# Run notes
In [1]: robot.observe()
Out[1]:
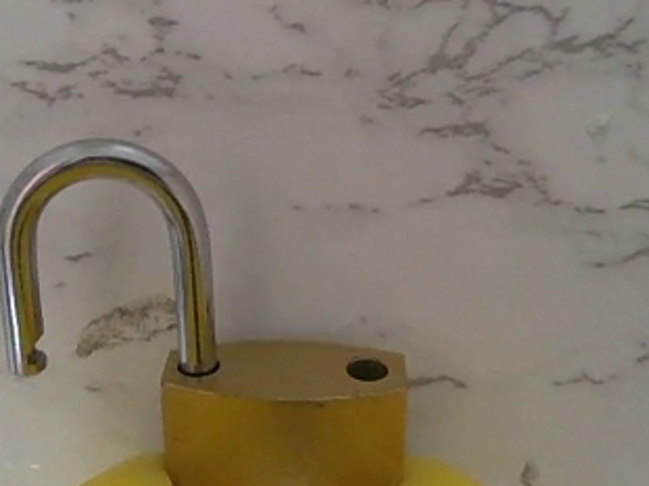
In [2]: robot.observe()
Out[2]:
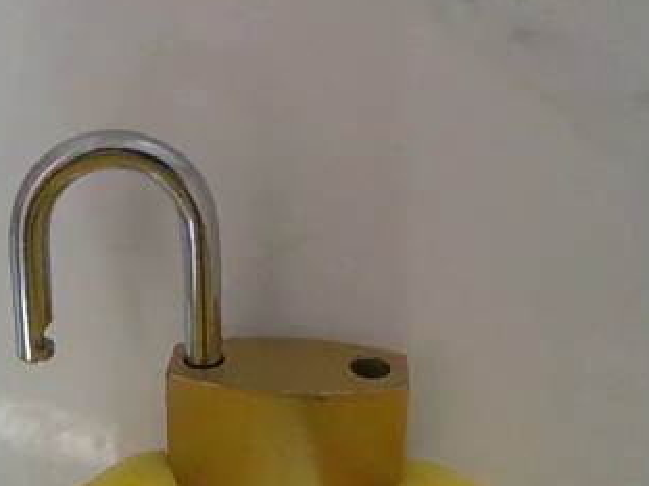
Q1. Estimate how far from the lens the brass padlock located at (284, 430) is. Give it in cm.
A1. Somewhere near 8.3 cm.

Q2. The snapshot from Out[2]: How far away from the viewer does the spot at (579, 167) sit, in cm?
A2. About 8.8 cm.

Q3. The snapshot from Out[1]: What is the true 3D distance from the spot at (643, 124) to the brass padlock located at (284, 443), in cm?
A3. approx 5.1 cm

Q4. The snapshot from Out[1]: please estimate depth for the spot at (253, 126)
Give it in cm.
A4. Its depth is about 8.7 cm.

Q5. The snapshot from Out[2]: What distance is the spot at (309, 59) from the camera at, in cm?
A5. Its depth is about 8.6 cm.

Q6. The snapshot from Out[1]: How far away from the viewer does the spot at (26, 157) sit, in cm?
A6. Approximately 8.6 cm.

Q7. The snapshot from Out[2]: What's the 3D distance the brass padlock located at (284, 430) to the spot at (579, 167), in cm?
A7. Best guess: 4.1 cm.

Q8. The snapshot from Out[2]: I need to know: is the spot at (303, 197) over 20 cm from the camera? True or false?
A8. false

